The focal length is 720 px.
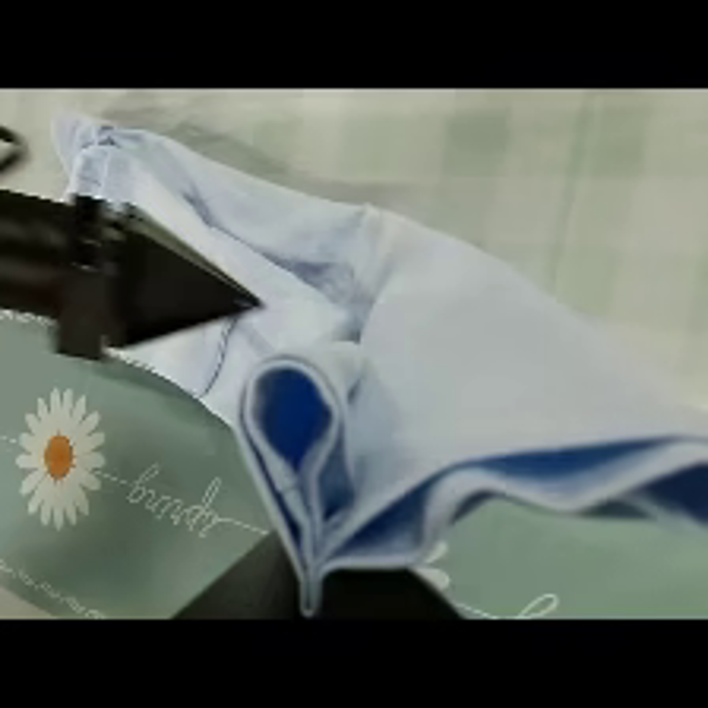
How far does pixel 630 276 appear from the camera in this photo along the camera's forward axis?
384mm

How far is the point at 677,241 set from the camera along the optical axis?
14.66 inches

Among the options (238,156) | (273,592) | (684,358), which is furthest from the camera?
(238,156)

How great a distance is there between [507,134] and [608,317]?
0.413 ft

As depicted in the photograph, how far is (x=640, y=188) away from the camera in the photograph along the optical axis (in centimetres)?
38.5

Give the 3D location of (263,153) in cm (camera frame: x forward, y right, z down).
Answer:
(52.8, -3.2, -17.5)

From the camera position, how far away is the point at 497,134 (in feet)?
1.410

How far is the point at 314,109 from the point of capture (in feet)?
1.655

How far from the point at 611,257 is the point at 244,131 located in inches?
11.22

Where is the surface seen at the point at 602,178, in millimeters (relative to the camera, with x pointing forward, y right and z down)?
(396, 160, -117)

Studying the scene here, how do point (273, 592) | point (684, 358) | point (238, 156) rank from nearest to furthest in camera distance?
point (273, 592) → point (684, 358) → point (238, 156)

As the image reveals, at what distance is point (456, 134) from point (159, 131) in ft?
0.866

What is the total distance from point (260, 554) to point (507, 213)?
1.063ft

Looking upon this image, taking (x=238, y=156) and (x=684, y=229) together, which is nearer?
(x=684, y=229)

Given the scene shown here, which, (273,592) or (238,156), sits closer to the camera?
(273,592)

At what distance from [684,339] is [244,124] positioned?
0.340 meters

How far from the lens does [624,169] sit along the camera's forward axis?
39.0cm

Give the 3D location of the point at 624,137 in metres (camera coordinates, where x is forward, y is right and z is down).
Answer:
(0.391, 0.170, -0.138)

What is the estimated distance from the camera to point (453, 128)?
0.445m

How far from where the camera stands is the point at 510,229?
42.1cm

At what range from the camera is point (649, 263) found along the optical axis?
0.379 metres

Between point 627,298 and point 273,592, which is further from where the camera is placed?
point 627,298

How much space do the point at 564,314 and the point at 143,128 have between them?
38.7cm
